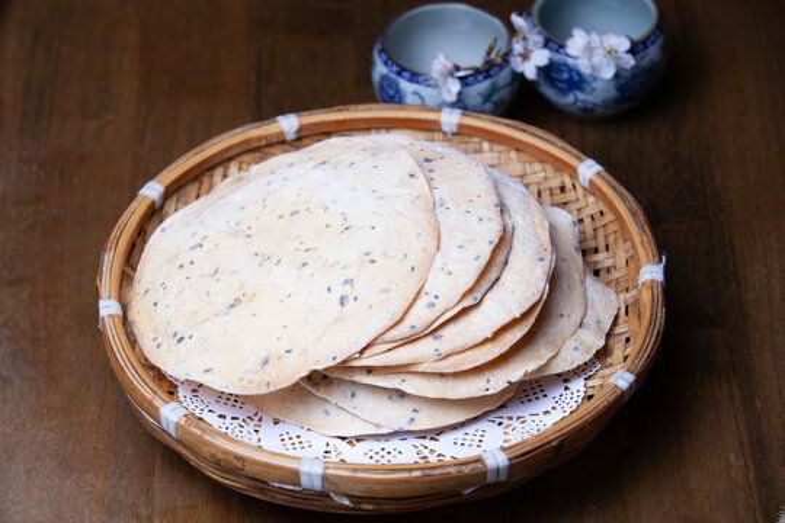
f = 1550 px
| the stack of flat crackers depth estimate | 66.5 cm |
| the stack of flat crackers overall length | 20.9 cm |
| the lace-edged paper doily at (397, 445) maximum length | 17.3 cm |
